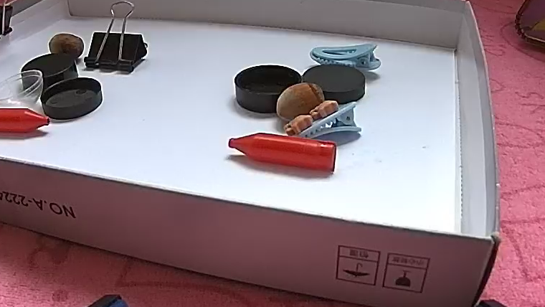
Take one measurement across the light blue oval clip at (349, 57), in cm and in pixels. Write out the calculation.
Physical size ≈ 3.6 cm
Endpoints: (311, 57), (375, 57)
Size in the image = 375 − 311 = 64 px
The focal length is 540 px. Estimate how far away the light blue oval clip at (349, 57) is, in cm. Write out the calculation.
Depth = focal length × physical size / size in the image = 540 × 3.6 / 64 = 30.4 cm
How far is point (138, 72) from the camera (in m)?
0.295
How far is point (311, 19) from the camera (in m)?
0.342
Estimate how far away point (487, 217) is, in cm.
15.4
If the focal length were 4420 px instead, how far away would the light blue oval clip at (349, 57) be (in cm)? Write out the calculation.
Depth = focal length × physical size / size in the image = 4420 × 3.6 / 64 = 248.6 cm
